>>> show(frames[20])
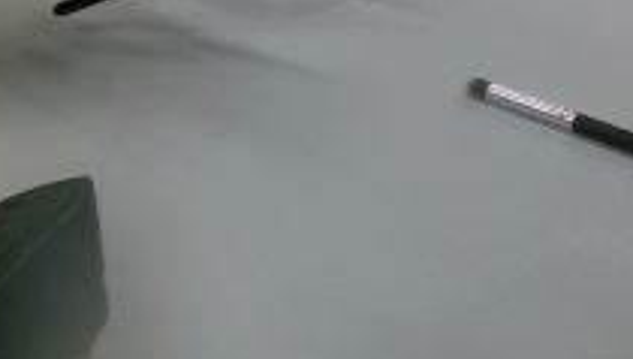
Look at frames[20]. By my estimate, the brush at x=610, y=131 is 24.5 cm from the camera.
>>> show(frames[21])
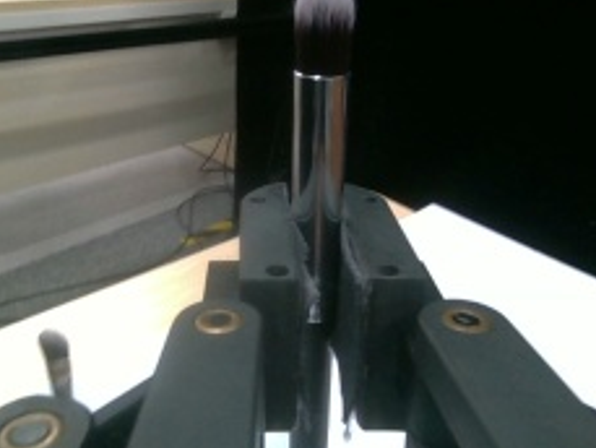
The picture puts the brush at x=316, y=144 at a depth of 8.6 cm.
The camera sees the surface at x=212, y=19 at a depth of 123.9 cm.
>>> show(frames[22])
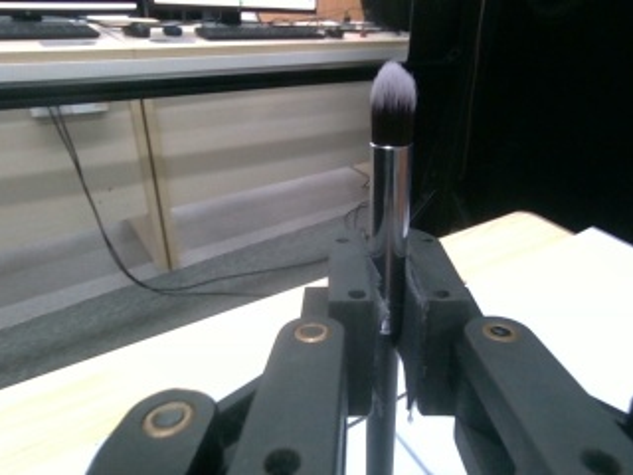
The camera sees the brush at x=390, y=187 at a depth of 8.5 cm.
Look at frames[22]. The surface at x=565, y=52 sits 111.3 cm from the camera.
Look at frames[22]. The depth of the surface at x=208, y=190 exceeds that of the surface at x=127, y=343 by 19.7 cm.
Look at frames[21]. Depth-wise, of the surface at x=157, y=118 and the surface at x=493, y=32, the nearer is the surface at x=493, y=32.
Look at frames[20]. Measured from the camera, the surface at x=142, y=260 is 23.8 cm away.
